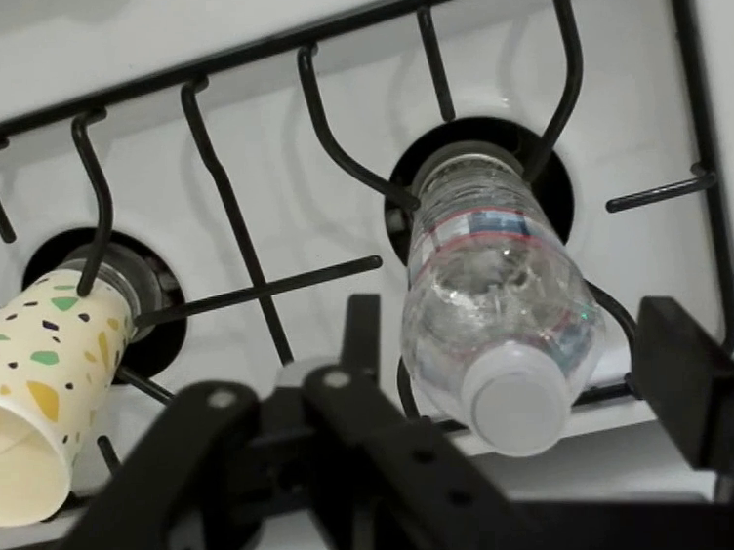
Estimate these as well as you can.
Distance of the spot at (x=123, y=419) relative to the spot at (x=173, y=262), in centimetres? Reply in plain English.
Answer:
10.7 centimeters or so.
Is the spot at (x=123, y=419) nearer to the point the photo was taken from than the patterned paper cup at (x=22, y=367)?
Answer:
No.
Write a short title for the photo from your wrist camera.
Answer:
Objects Resting on a Stovetop
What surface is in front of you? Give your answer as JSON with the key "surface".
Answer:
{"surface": "white gas stovetop with black metal grates"}
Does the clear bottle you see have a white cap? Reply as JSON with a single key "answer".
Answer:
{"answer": "yes"}
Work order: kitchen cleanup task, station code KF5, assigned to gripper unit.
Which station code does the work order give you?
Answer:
The station code is KF5.
